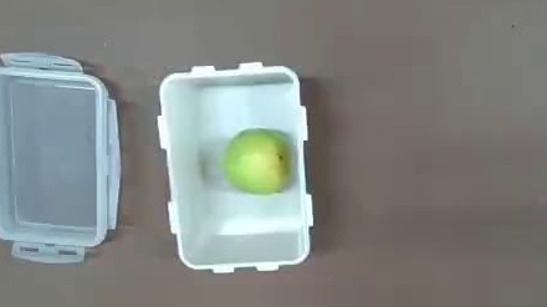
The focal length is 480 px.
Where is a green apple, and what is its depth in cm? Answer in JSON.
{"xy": [255, 162], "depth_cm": 56.3}
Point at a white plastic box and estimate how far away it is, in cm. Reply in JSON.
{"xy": [238, 242], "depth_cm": 61.8}
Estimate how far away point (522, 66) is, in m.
0.603
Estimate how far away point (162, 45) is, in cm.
60.7
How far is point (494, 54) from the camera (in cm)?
60.1
